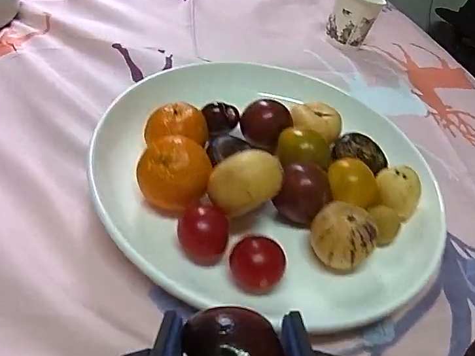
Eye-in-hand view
In a top-to-bottom list of what's in the photo, would the paper cup near (355,8) be placed ahead of the tan round fruit near (345,233)?
=> Yes.
Tearing strips off a print of this image starting at its bottom, which of the paper cup near (355,8) or the tan round fruit near (345,233) is torn away first?
=> The tan round fruit.
Facing the lens head-on, would the paper cup near (355,8) be off to your right or left?
=> Left.
